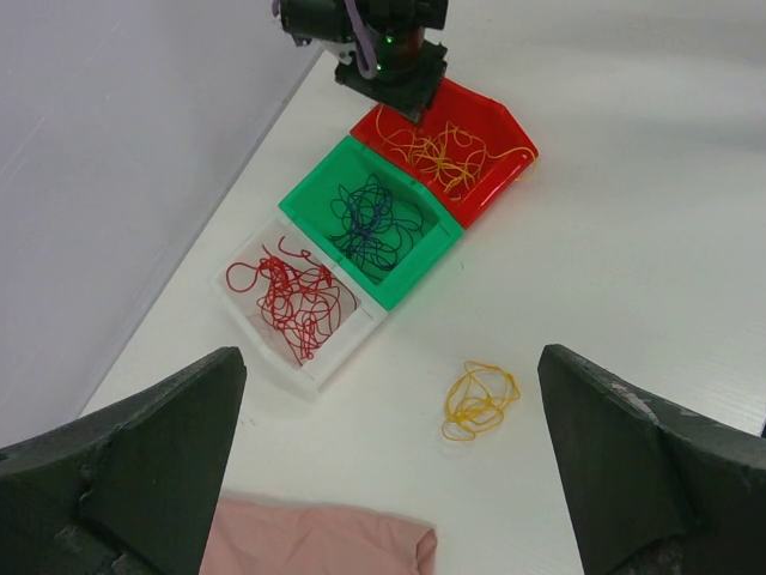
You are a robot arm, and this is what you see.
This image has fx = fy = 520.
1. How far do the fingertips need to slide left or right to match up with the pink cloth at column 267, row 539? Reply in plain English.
About 0.12 m left, I think.
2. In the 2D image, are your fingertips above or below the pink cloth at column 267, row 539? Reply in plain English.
In the 2D image, the fingertips are above the pink cloth at column 267, row 539.
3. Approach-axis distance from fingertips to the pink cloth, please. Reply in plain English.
Around 0.05 m forward.
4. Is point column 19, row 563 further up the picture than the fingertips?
No.
